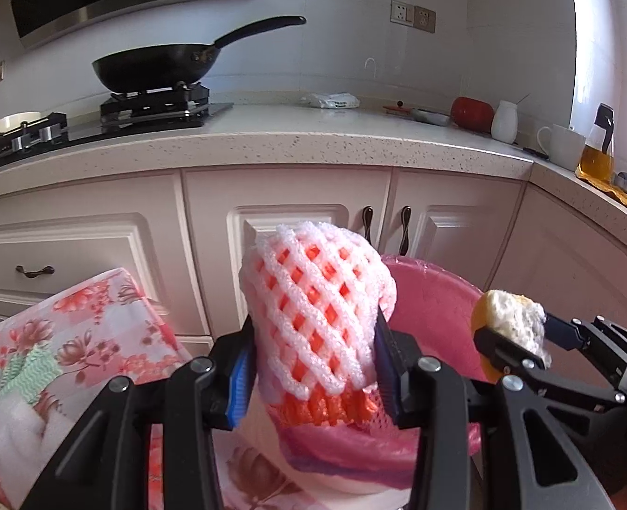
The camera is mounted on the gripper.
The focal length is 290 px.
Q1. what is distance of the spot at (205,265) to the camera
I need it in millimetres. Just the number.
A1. 419

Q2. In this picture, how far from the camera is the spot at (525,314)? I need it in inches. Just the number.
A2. 5.9

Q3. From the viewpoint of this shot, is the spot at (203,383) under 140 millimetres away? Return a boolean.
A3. true

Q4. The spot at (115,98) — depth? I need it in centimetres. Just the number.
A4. 41.9

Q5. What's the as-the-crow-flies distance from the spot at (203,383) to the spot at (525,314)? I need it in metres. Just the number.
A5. 0.188

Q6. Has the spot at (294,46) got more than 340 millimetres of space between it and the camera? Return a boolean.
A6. true

